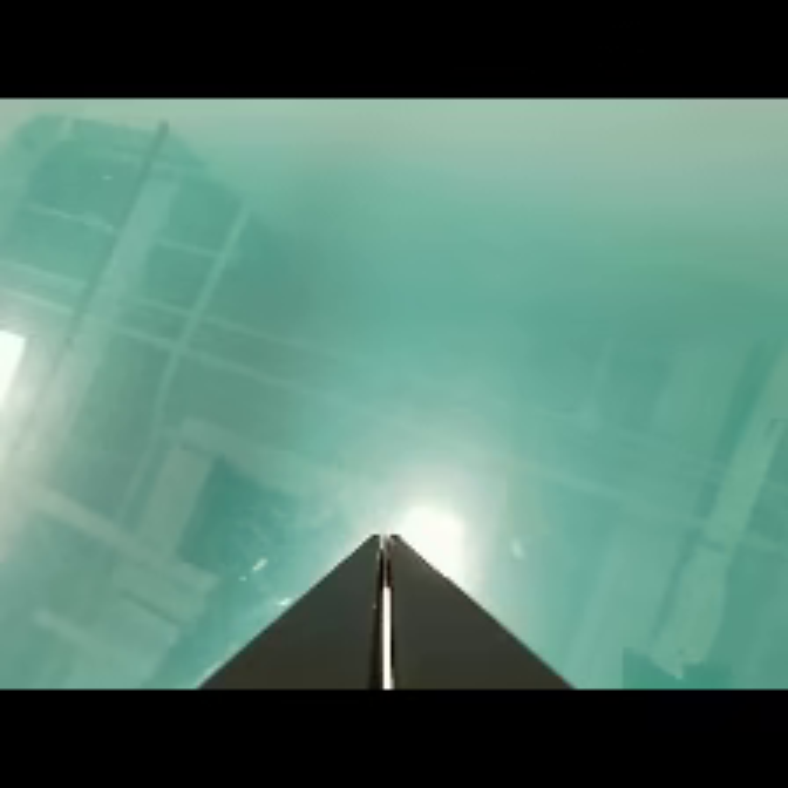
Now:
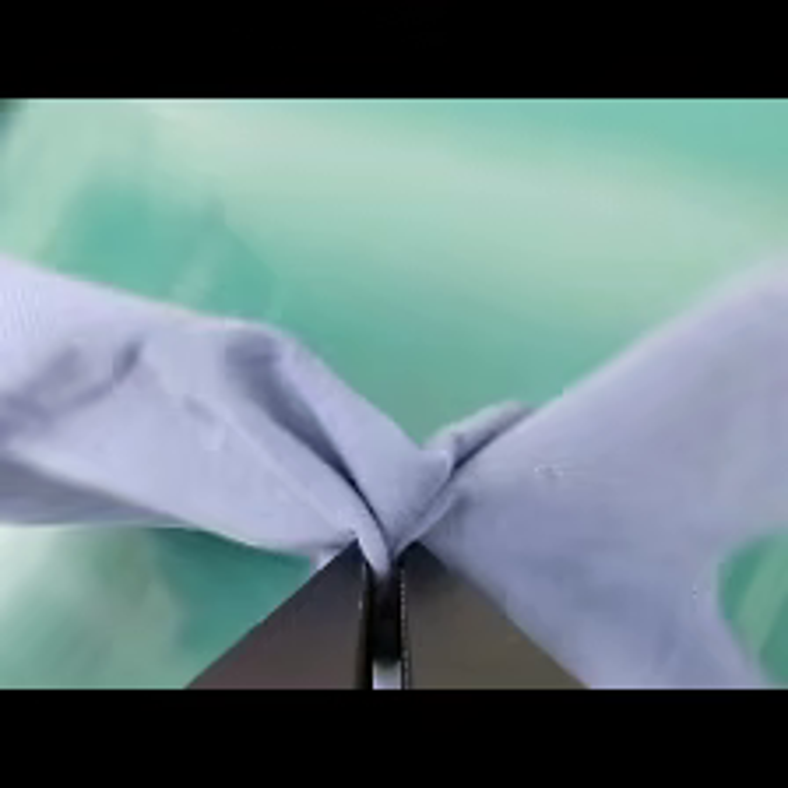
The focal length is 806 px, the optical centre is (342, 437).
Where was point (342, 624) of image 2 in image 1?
on the gripper
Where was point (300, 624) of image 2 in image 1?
on the gripper
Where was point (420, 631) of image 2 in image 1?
on the gripper
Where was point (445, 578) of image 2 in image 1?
on the gripper
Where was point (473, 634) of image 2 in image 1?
on the gripper
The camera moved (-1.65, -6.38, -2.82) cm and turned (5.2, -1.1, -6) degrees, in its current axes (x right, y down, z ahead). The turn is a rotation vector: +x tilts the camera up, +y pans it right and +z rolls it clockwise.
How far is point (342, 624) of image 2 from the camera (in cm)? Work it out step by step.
Same point in image 1: it moves with the camera, so can't triangulate
Depth by eye ≈ 12.3 cm
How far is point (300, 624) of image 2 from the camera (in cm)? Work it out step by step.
Same point in image 1: it moves with the camera, so can't triangulate
Depth by eye ≈ 12.2 cm
